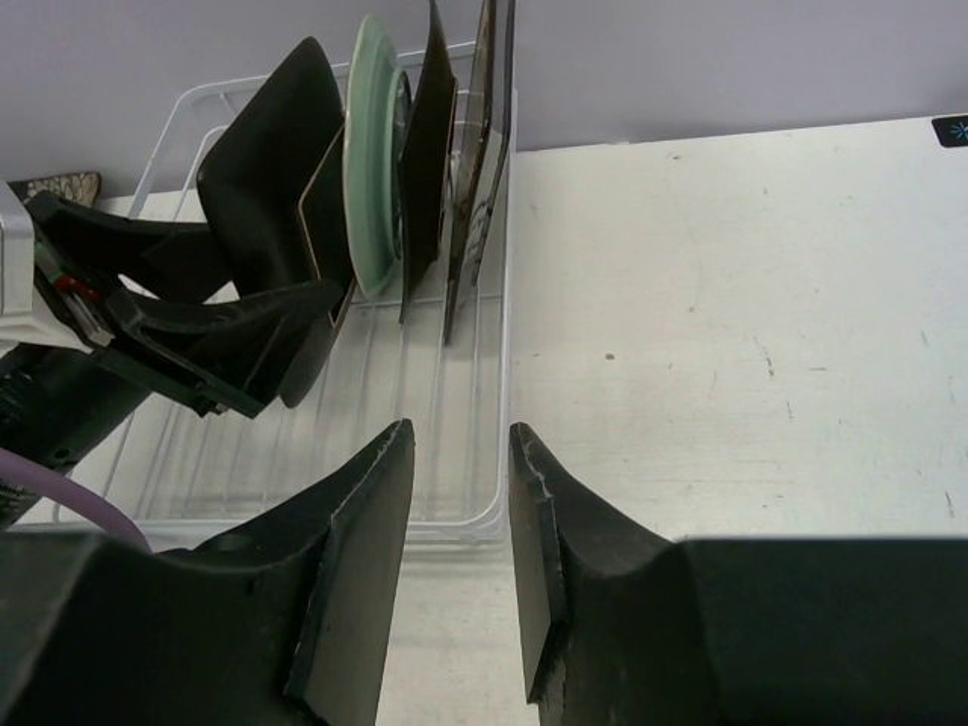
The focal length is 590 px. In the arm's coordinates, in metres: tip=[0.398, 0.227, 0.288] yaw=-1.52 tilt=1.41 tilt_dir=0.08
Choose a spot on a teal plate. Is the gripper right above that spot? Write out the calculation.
Teal plate: at (378, 97)
Where the gripper would land: (561, 600)
Offset right in the picture ≈ -0.081 m
Offset up in the picture ≈ 0.272 m
Picture right, in the arm's axes = (cos(yaw), sin(yaw)) = (cos(-1.52), sin(-1.52)) = (0.051, -0.999)
Picture up, in the arm's axes = (-sin(yaw), cos(yaw)) = (0.999, 0.051)
Move = offset right * picture right + offset up * picture up = -0.081 * (0.051, -0.999) + 0.272 * (0.999, 0.051) = (0.268, 0.095) m
Target = tip + move = (0.398, 0.227) + (0.268, 0.095) = (0.666, 0.322) m
Distance to move = sqrt(0.268^2 + 0.095^2) = 0.284 m
Lined up (within 0.02 m)? 0.284 >= 0.02, so no
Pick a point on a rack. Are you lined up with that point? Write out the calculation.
Rack: at (189, 475)
Where the gripper would land: (561, 600)
Offset right in the picture ≈ -0.286 m
Offset up in the picture ≈ 0.098 m
Picture right, in the arm's axes = (cos(yaw), sin(yaw)) = (cos(-1.52), sin(-1.52)) = (0.051, -0.999)
Picture up, in the arm's axes = (-sin(yaw), cos(yaw)) = (0.999, 0.051)
Move = offset right * picture right + offset up * picture up = -0.286 * (0.051, -0.999) + 0.098 * (0.999, 0.051) = (0.083, 0.291) m
Target = tip + move = (0.398, 0.227) + (0.083, 0.291) = (0.481, 0.518) m
Distance to move = sqrt(0.083^2 + 0.291^2) = 0.303 m
Lined up (within 0.02 m)? 0.303 >= 0.02, so no
